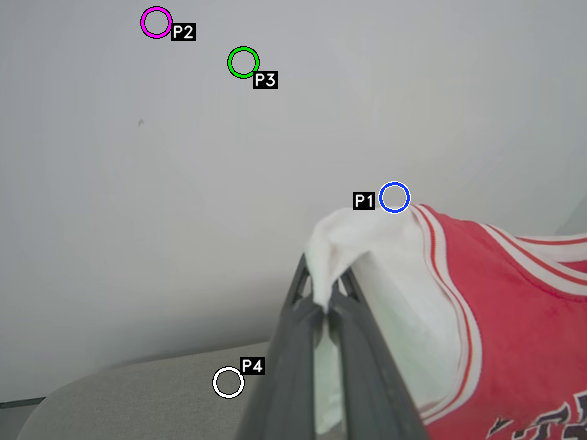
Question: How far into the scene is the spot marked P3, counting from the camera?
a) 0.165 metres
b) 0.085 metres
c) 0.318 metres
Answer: c

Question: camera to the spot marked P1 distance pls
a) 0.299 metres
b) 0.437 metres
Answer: b

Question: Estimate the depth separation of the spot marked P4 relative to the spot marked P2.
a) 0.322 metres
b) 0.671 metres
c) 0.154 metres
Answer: c

